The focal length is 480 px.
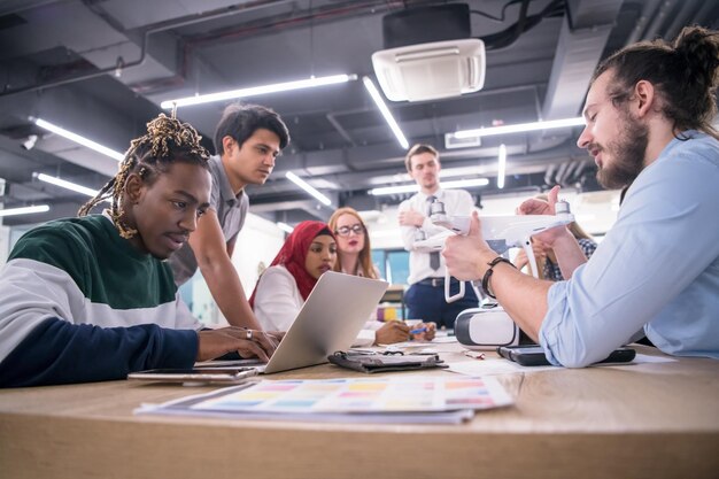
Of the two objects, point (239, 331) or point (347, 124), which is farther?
point (347, 124)

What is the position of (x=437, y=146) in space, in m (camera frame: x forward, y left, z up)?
(7.74, -1.25, 1.50)

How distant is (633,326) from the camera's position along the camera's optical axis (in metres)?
0.81

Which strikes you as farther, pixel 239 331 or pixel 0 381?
pixel 239 331

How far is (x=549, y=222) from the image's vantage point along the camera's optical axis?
50.6 inches

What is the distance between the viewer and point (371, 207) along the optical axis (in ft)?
34.1

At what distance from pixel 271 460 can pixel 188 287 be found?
924cm

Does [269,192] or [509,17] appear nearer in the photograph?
[509,17]

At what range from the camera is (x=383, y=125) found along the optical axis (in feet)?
26.3

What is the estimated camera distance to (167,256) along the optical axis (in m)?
1.33

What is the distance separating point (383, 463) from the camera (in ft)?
1.28

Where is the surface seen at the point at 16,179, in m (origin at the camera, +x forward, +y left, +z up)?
(8.39, 6.00, 1.05)

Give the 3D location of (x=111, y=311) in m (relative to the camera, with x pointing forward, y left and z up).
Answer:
(1.14, 0.59, -0.17)

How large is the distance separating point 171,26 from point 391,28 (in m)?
2.17

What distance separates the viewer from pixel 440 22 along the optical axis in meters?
3.66

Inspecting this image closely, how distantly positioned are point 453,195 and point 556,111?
2880 mm

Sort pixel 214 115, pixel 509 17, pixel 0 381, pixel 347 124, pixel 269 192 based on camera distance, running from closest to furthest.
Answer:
pixel 0 381
pixel 509 17
pixel 214 115
pixel 347 124
pixel 269 192

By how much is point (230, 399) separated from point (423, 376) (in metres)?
0.38

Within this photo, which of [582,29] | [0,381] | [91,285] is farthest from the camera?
[582,29]

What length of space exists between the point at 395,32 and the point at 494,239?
291 cm

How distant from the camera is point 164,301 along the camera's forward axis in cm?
141

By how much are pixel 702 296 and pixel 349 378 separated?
693mm

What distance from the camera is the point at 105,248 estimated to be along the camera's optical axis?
1164mm
